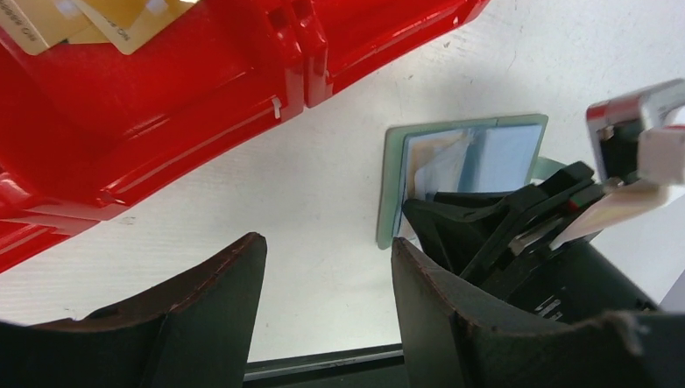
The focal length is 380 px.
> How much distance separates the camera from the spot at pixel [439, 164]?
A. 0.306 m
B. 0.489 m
A
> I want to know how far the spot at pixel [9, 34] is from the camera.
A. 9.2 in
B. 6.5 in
B
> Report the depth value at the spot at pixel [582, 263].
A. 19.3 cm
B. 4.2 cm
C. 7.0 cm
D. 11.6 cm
A
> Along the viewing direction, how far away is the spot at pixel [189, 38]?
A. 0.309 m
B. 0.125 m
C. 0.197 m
C
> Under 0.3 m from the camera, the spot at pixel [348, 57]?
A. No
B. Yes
B
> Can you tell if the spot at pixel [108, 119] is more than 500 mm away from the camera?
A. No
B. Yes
A
